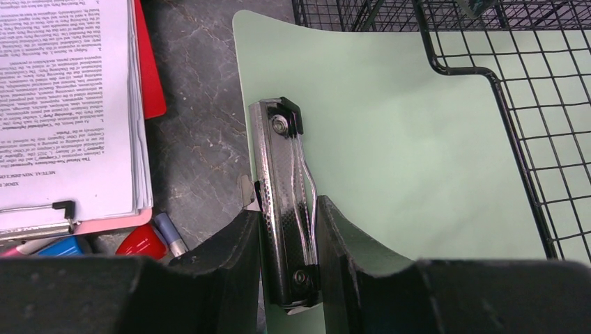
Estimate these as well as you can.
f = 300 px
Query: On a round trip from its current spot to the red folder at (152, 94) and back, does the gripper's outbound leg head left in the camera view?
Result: Yes
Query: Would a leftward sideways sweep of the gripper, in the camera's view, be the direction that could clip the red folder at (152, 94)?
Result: Yes
